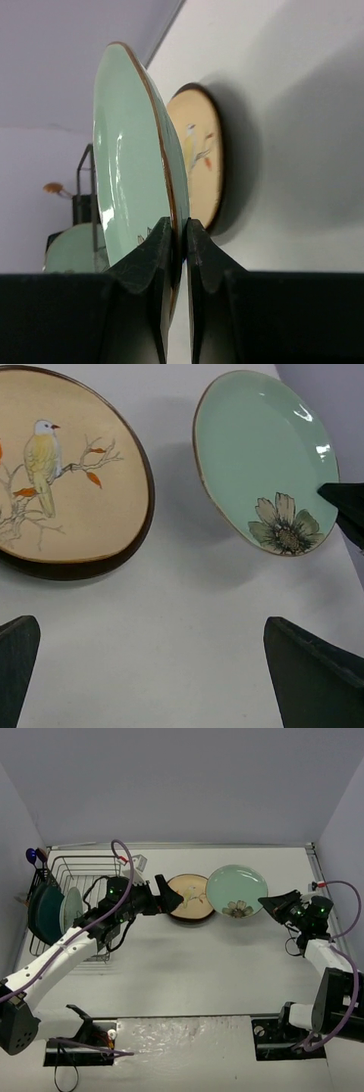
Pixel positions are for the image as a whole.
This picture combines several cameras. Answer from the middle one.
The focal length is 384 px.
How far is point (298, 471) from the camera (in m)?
0.403
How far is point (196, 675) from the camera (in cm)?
44.0
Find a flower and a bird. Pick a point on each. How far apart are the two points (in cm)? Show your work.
Flower: at (287, 527), depth ≈ 37.3 cm
Bird: at (43, 472), depth ≈ 37.3 cm
Offset in the image plane ≈ 24.4 cm
Depth offset = 37.3 - 37.3 = 0.0 cm
Distance = √(offset in the image plane² + depth offset²) = √(24.4² + 0.0²) = 24.4 cm
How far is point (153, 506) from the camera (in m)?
0.423
